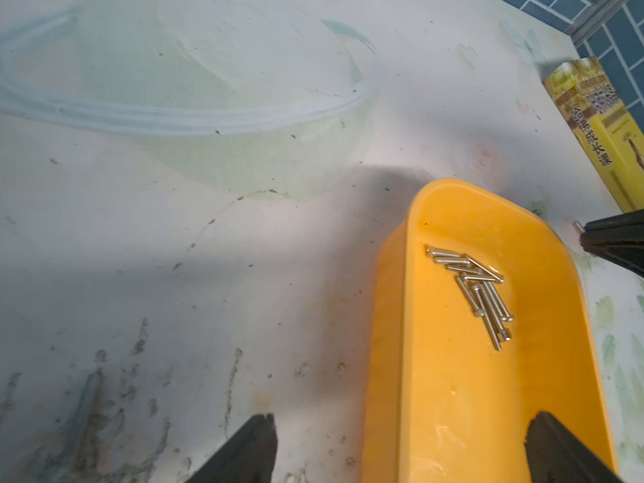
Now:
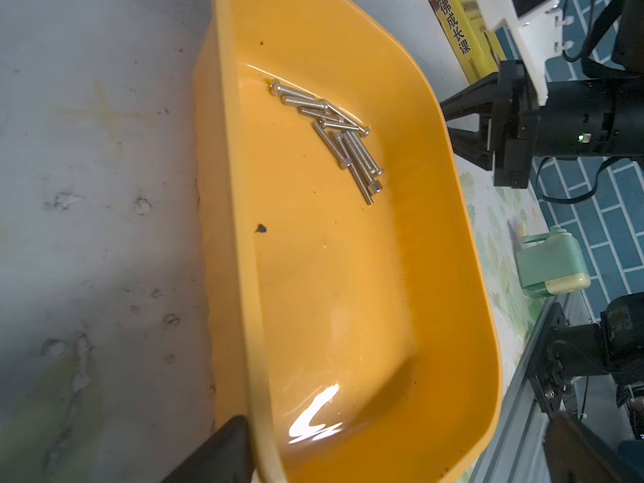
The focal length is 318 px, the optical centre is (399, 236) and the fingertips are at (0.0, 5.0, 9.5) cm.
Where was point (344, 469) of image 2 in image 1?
out of view
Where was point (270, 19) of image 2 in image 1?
[437, 212]
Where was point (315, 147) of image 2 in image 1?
[455, 298]
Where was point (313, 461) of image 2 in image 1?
out of view
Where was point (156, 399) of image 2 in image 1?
out of view
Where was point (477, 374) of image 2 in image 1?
out of view
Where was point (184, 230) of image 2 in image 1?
[362, 386]
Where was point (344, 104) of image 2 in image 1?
[483, 257]
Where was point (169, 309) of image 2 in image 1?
[350, 453]
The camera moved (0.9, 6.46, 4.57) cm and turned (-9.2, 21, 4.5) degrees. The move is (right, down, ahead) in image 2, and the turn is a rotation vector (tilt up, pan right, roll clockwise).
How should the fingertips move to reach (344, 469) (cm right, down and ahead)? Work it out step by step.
In image 1: out of view, so can't triangulate
Depth ≈ 16.2 cm
Right of the camera ≈ -2.8 cm
Down from the camera ≈ 11.0 cm
From the fingertips = (right, down, depth) - fingertips = (-2.8, 11.0, 16.2) - (0.0, 5.0, 9.5) = (-2.8, 6.0, 6.7) cm
If I closed now, would that point be between the fingertips? no
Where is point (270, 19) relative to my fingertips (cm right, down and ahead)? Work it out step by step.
In image 1: (437, 212)
Lens distortion: small
With the camera's turn undone = (437, 212) rotated by (9.2, -21, -4.5) degrees = (314, 159)
Parallax in y = 159 - 19 = 140 px
Pixels from centre = 159 - 236 = -77 px
Depth = (focal length * move down - pixels from centre * move ahead) / parallax = (318 * 6.46 - (-77) * 4.57) / 140 = (2054.28 - (-351.89)) / 140 = 2406.17 / 140 = 17.2 cm
Right of the camera ≈ -7.0 cm
Down from the camera ≈ -11.1 cm
From the fingertips = (right, down, depth) - fingertips = (-7.0, -11.1, 17.2) - (0.0, 5.0, 9.5) = (-7.0, -16.1, 7.7) cm
If I closed now, would that point be between the fingertips? no
